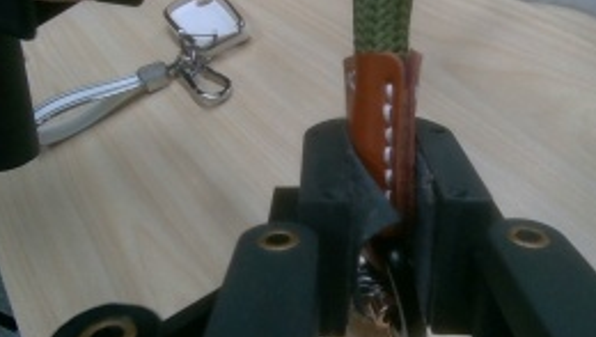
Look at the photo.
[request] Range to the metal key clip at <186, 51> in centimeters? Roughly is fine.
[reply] about 32 cm
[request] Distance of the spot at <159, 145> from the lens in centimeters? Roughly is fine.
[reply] about 29 cm
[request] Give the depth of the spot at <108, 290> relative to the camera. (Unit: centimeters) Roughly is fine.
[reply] about 24 cm
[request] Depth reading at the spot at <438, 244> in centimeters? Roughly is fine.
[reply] about 8 cm
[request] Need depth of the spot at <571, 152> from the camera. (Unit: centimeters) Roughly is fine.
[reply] about 21 cm
